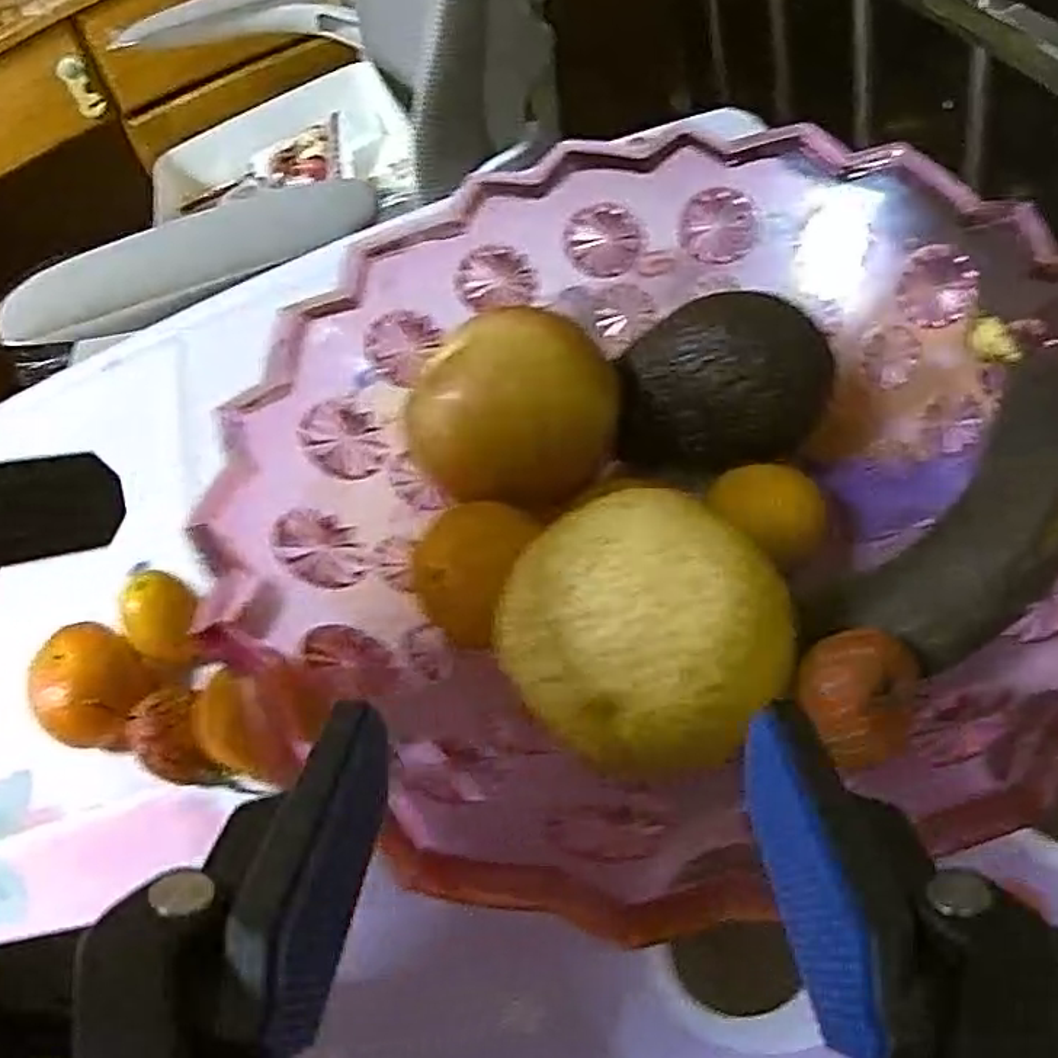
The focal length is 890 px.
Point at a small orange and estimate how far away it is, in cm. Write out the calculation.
Pixel: (470, 547)
Endpoints: (437, 626), (495, 501)
Span in the image = √((495 − 437)² + (626 − 501)²) = 138 px
True span ≈ 3.7 cm
Depth = focal length × true span ÷ span in the image = 890 × 3.7 ÷ 138 = 23.9 cm
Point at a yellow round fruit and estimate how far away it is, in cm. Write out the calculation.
Pixel: (647, 627)
Endpoints: (561, 740), (728, 526)
Span in the image = √((728 − 561)² + (740 − 526)²) = 271 px
True span ≈ 5.7 cm
Depth = focal length × true span ÷ span in the image = 890 × 5.7 ÷ 271 = 18.7 cm
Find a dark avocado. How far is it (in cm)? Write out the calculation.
Pixel: (727, 384)
Endpoints: (724, 292), (727, 468)
Span in the image = √((727 − 724)² + (468 − 292)²) = 176 px
True span ≈ 5.5 cm
Depth = focal length × true span ÷ span in the image = 890 × 5.5 ÷ 176 = 27.8 cm
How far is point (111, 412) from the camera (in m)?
0.391
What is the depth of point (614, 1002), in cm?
20.3
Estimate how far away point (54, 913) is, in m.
0.239
